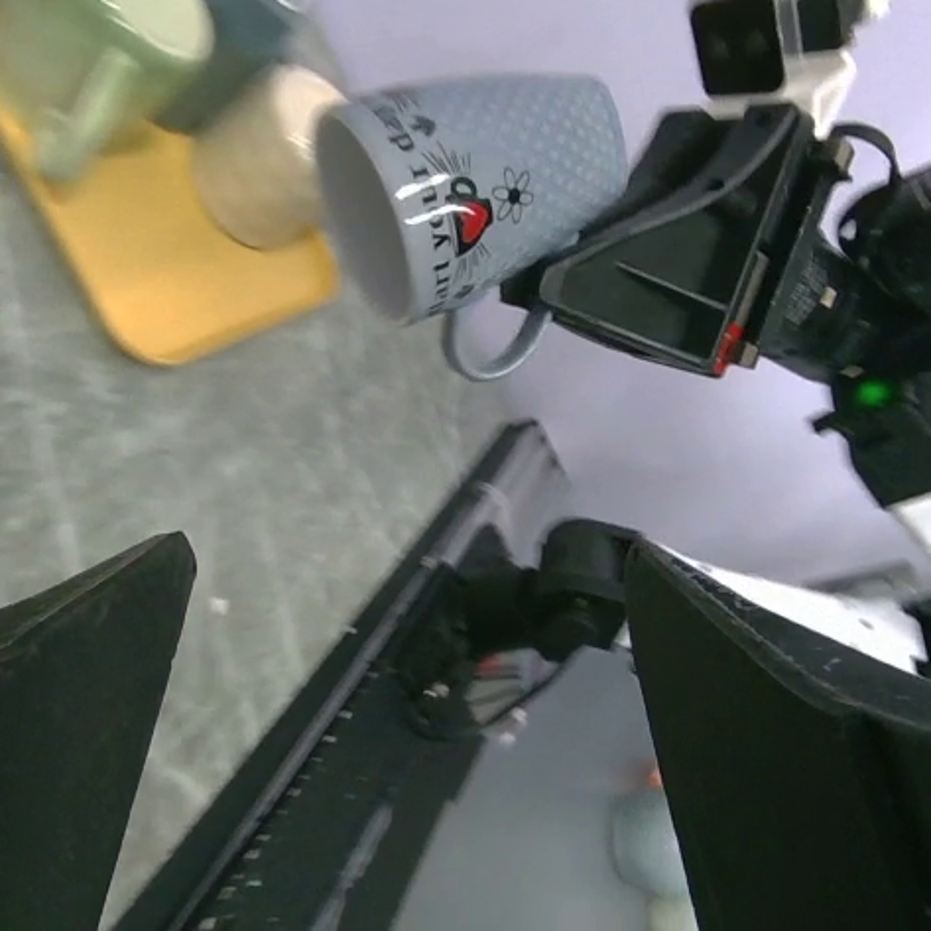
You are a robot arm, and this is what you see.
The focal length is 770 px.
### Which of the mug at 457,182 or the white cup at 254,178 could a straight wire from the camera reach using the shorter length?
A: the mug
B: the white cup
A: the mug

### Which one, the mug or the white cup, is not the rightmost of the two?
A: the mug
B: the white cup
B: the white cup

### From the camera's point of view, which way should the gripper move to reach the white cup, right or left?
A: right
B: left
B: left

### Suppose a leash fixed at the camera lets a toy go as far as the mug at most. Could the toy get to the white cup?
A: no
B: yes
A: no

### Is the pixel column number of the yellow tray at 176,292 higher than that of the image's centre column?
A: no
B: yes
A: no

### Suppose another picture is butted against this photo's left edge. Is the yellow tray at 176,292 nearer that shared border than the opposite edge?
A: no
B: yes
B: yes

